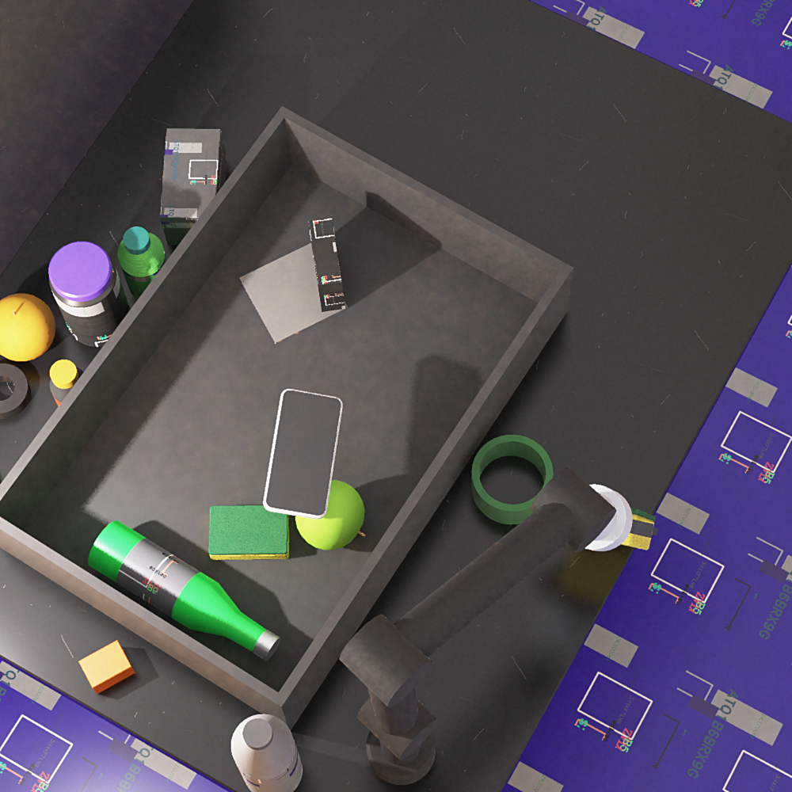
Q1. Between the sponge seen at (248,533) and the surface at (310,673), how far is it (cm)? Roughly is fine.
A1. They're about 20 centimetres apart.

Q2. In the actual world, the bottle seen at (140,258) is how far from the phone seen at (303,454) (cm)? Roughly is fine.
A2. approx 31 centimetres

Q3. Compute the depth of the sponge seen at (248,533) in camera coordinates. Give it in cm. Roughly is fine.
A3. About 228 centimetres.

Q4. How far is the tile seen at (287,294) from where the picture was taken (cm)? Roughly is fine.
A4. Somewhere near 241 centimetres.

